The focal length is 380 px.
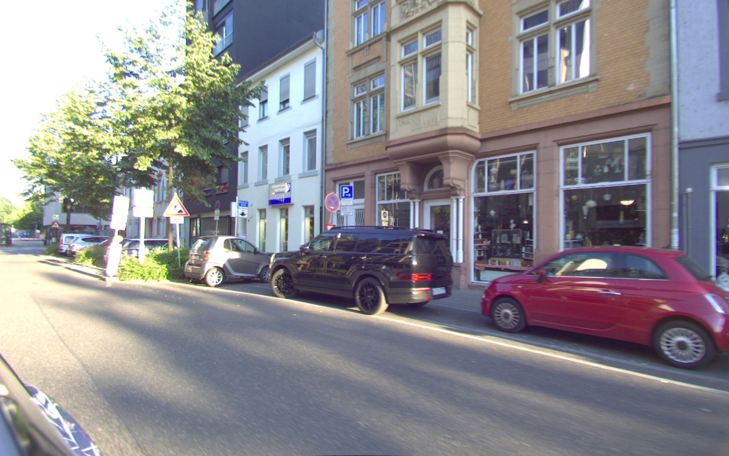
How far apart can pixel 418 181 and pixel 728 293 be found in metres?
8.54

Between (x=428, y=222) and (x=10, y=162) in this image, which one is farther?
(x=10, y=162)

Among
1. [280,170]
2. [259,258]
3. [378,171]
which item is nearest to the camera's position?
[259,258]

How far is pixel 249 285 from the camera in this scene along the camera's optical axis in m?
12.5

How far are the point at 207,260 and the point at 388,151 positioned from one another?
6.46m

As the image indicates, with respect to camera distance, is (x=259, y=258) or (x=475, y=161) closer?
(x=475, y=161)

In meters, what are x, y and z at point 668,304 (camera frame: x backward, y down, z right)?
(-4.81, 0.96, 3.93)

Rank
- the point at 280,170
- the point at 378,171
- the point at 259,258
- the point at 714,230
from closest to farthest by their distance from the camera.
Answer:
the point at 714,230 < the point at 259,258 < the point at 378,171 < the point at 280,170

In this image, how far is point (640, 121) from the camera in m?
8.51

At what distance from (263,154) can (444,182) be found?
40.2ft

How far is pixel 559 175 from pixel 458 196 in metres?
2.77

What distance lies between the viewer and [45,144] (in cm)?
3019

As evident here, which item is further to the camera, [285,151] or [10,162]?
[10,162]

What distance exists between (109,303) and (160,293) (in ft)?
5.54

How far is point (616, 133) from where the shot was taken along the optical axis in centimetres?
884

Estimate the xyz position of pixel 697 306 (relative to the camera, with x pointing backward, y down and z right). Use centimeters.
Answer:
(-460, 94, 411)

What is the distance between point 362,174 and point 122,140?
951 cm

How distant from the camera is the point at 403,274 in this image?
706 centimetres

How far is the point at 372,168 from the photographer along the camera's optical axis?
14498mm

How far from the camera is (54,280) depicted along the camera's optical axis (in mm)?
13172

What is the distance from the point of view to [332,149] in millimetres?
16306

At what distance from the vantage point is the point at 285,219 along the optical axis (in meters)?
19.2

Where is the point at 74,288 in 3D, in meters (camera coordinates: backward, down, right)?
(-10.94, 1.72, -8.20)
